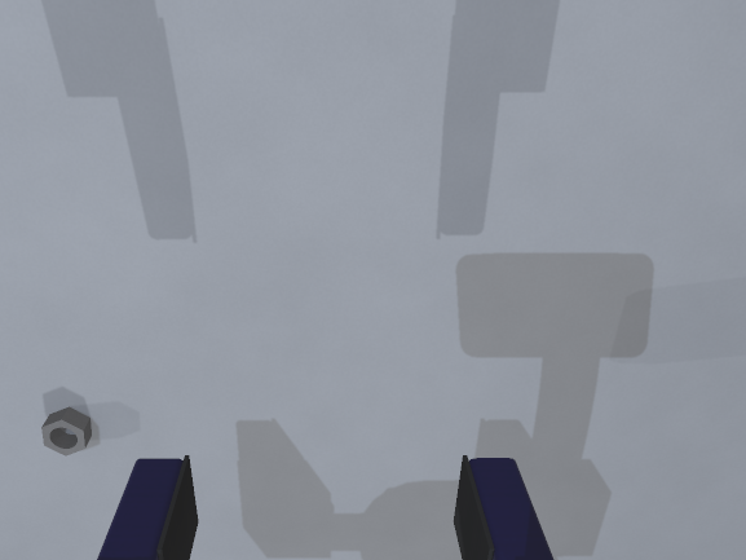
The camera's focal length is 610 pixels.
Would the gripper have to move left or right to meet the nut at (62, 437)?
left
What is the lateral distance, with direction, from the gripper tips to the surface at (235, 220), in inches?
1.0in to the left
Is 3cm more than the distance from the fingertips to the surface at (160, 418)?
no
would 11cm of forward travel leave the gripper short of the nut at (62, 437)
no
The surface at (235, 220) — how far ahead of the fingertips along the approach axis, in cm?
4.8cm
